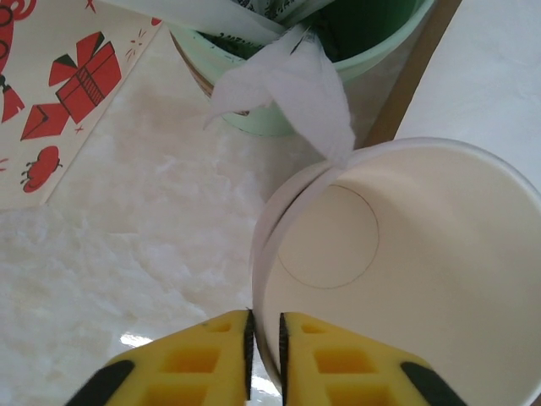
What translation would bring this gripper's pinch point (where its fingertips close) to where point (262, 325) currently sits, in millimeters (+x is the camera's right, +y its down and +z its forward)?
(-1, -3, -6)

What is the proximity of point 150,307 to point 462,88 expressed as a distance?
283mm

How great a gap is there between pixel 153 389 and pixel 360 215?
0.134 meters

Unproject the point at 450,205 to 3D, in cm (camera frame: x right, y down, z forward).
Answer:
(6.7, 0.0, 11.8)

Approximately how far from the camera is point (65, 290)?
0.261 m

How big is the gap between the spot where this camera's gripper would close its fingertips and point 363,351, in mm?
32

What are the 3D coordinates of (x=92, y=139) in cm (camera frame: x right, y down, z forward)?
(-13.1, -5.1, 25.2)

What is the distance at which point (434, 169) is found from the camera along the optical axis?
107 millimetres

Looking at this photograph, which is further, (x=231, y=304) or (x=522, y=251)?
(x=231, y=304)

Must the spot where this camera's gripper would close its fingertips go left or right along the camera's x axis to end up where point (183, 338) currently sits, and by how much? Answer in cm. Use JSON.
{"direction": "left", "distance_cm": 1.9}

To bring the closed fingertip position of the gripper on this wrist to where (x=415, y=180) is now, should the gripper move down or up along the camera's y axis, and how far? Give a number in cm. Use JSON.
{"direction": "up", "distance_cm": 4.3}

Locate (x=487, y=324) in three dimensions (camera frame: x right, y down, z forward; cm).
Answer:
(7.8, 4.2, 11.6)

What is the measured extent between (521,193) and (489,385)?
0.214 feet

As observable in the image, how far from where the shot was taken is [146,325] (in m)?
0.266

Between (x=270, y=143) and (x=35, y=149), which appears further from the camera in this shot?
(x=270, y=143)

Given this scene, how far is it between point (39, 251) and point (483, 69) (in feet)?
1.161

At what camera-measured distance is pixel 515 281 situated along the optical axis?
108 mm

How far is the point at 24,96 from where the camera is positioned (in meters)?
0.168

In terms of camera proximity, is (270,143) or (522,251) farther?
(270,143)

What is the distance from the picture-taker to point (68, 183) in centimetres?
25.4

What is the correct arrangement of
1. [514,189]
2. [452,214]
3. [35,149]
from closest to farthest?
[514,189], [452,214], [35,149]

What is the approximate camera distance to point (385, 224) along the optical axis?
160 mm

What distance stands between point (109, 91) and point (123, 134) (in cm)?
3.2

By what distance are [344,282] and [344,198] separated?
46mm

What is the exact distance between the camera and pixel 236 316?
85mm

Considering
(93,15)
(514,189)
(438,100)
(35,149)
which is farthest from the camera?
(438,100)

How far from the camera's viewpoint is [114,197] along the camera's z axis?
25.6cm
